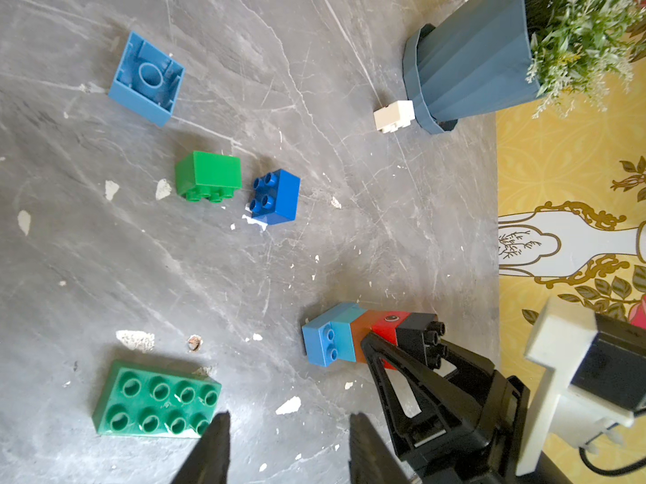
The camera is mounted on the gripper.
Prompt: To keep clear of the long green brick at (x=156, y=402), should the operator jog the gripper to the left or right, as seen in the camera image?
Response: right

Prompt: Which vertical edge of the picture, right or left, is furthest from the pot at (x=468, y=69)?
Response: left

